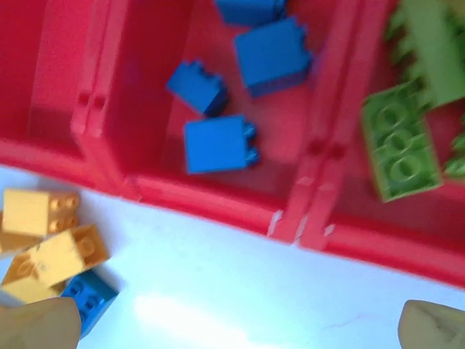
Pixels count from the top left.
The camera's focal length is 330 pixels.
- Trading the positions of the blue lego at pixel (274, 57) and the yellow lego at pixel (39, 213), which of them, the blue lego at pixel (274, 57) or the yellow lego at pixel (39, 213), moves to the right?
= the yellow lego
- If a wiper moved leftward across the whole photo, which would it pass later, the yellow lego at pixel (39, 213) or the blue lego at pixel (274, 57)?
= the yellow lego
